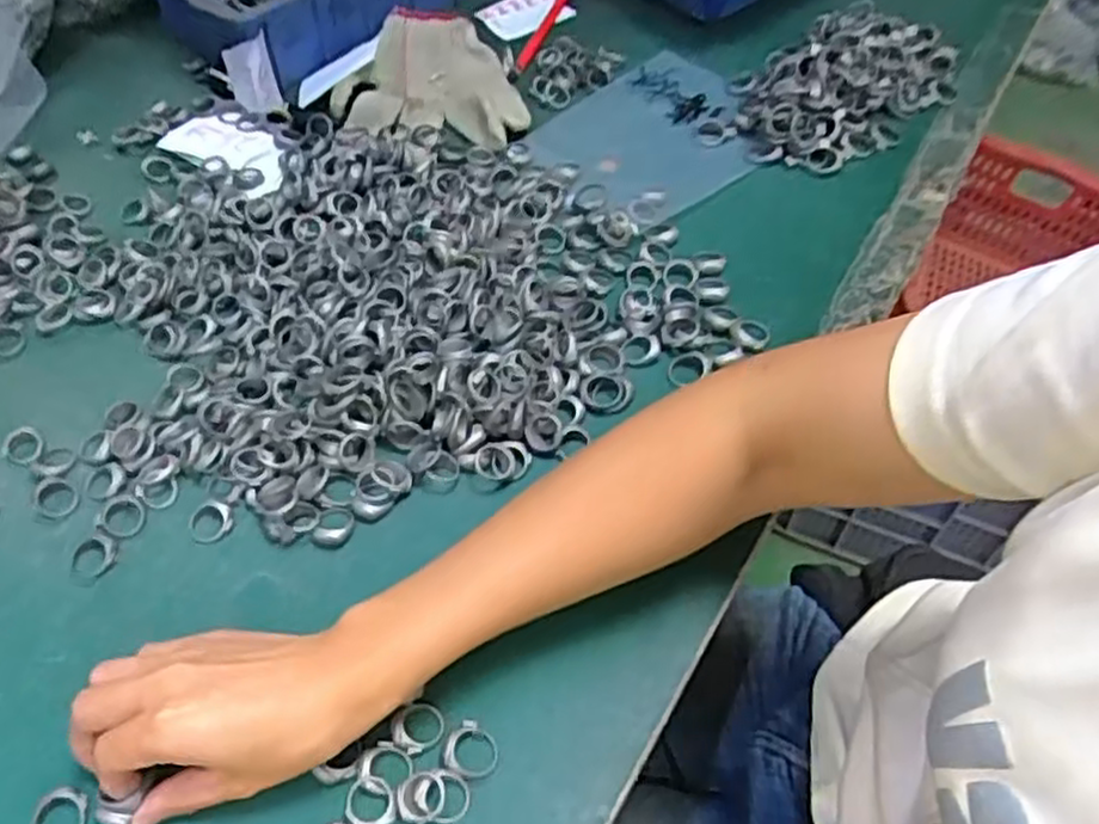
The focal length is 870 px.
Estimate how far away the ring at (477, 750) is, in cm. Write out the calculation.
Endpoints: (470, 720), (470, 780)
Actual span ≈ 2.7 cm
Span in pixels = 780 − 720 = 60 px
Depth = focal length × actual span ÷ span in pixels = 870 × 2.7 ÷ 60 = 39.1 cm
